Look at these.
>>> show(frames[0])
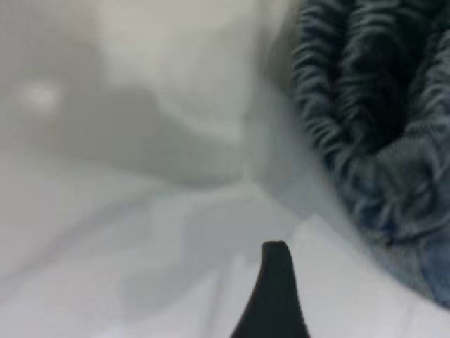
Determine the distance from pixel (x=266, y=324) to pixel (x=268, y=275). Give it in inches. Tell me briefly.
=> 0.8 inches
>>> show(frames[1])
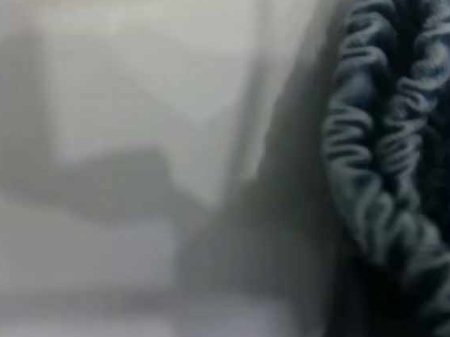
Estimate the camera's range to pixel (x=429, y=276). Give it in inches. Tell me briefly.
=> 4.0 inches or so.
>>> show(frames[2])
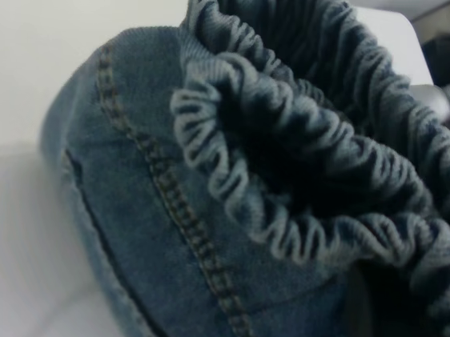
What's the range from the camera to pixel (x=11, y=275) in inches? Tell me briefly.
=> Depth: 10.2 inches.
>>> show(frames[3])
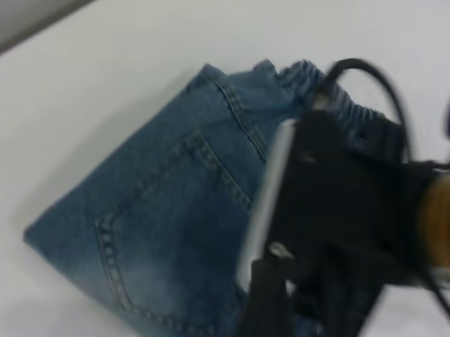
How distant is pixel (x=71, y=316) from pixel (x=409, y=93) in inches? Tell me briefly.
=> It's about 15.5 inches.
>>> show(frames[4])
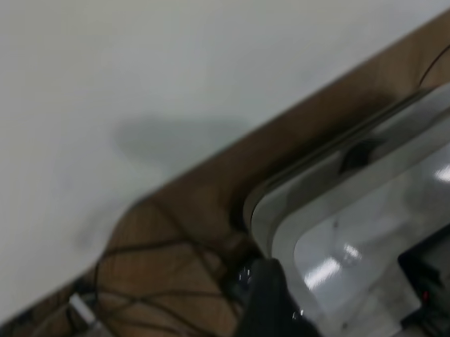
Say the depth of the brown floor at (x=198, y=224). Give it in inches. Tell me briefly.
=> About 43.5 inches.
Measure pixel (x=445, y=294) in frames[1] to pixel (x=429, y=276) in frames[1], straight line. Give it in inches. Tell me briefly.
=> Approximately 0.2 inches.
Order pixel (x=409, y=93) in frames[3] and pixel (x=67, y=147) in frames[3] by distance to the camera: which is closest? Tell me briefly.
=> That's pixel (x=67, y=147) in frames[3].
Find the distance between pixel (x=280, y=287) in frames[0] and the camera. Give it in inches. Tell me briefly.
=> Maybe 3.9 inches.
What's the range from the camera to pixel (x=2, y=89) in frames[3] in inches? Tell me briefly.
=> Maybe 15.5 inches.
